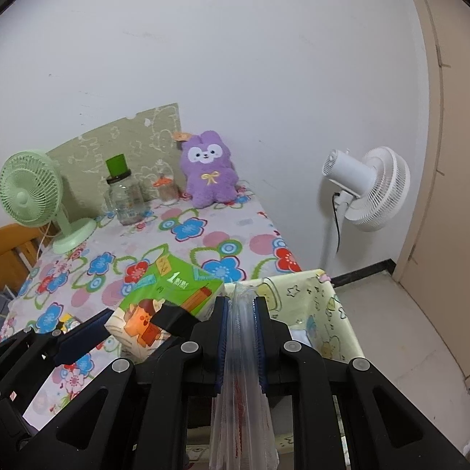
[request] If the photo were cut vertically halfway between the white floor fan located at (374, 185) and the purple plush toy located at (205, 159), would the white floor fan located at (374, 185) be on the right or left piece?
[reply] right
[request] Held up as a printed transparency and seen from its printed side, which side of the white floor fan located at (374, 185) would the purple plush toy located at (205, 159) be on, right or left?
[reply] left
